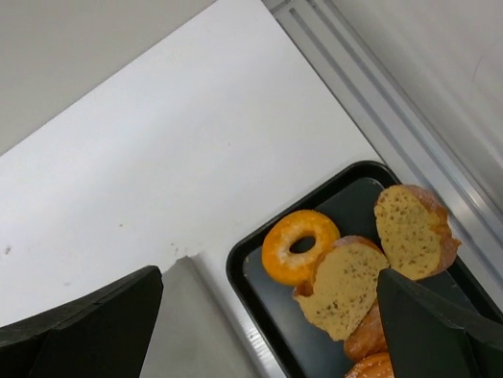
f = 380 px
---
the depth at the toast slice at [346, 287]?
About 16.6 inches
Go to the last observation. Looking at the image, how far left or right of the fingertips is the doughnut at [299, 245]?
1.1 inches right
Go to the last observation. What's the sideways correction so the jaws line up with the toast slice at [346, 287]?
3.0 inches right
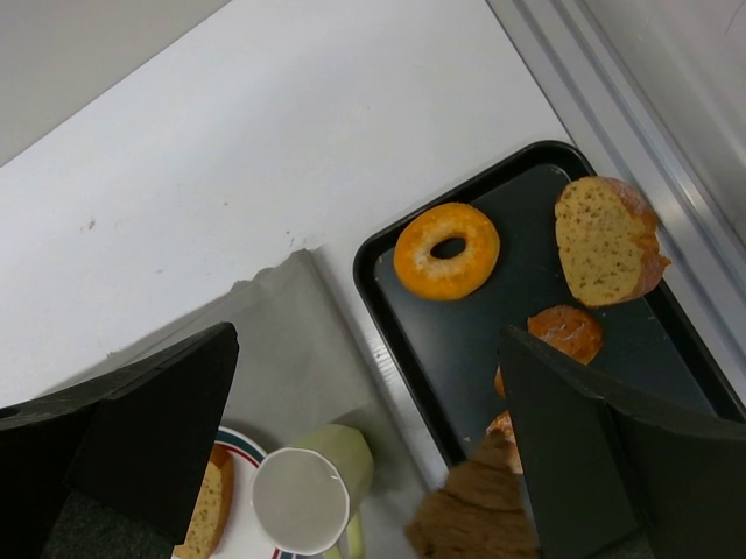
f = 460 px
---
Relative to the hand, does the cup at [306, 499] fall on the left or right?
Left
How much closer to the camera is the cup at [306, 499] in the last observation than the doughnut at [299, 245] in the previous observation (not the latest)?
4.6 inches
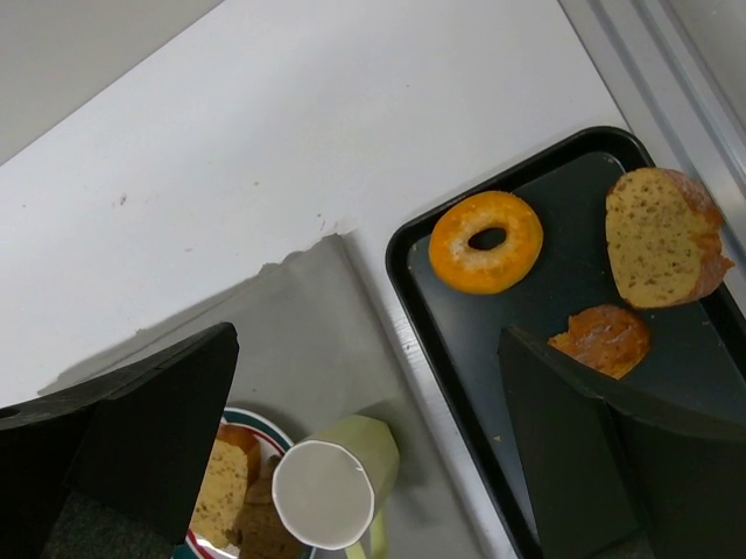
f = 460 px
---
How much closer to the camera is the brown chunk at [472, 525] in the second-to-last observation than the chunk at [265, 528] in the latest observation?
7.1 inches
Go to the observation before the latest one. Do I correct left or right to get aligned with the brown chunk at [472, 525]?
Right
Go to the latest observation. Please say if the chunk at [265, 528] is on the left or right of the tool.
Left
